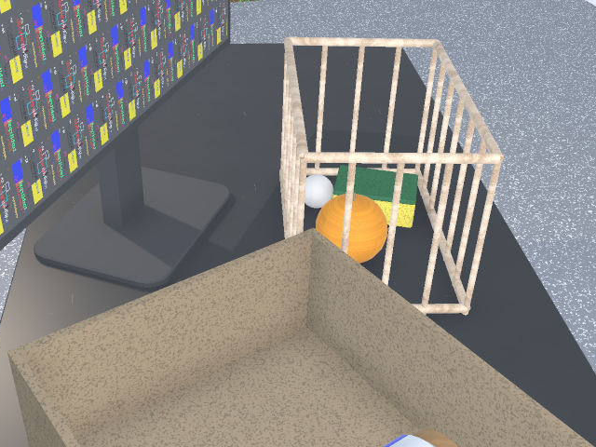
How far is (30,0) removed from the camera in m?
0.656

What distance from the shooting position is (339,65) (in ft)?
4.527

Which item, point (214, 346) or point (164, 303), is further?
point (214, 346)

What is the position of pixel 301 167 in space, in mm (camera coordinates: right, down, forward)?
(3, -52, 727)

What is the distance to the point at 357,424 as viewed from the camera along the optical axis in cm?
71.0

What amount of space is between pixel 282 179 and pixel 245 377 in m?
0.333

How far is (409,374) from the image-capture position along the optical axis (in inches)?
27.26

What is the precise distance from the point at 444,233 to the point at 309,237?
279 millimetres

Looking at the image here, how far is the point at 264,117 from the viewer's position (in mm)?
1204

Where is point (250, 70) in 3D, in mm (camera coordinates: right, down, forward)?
(-82, -263, 1348)

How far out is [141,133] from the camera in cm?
114.6

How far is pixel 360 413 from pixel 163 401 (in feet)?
0.597

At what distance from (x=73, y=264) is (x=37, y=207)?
152mm

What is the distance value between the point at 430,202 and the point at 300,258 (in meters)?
0.292

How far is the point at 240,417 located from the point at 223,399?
0.028 meters

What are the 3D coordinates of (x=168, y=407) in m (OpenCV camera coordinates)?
(-0.119, 0.168, 0.716)

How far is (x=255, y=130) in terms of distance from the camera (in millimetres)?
1168

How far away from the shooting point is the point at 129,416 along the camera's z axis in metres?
0.705

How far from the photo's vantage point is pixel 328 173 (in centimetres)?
106.2
